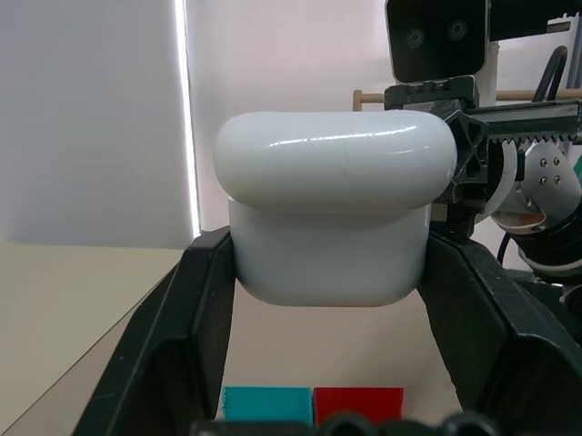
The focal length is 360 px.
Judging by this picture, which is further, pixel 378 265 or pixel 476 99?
pixel 476 99

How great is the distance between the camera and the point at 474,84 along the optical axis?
0.455 ft

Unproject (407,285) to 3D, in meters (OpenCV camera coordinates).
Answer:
(0.029, 0.017, 0.090)

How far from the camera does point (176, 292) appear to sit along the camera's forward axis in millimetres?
67

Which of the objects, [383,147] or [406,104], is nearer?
[383,147]

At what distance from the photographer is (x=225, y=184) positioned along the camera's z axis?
0.256ft

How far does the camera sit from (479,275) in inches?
2.69

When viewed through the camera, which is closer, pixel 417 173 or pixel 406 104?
pixel 417 173

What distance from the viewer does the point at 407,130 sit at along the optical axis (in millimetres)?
70

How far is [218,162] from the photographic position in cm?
7.7

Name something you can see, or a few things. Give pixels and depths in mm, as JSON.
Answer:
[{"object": "white case", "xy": [333, 207], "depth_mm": 77}]

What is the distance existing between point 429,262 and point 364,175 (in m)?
0.035

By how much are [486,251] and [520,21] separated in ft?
0.393

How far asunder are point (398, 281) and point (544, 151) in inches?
7.79

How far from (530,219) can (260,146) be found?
244 mm

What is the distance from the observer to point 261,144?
0.072m

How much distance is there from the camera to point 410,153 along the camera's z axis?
0.069 metres

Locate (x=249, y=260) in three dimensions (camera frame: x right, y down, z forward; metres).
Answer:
(-0.010, 0.010, 0.090)
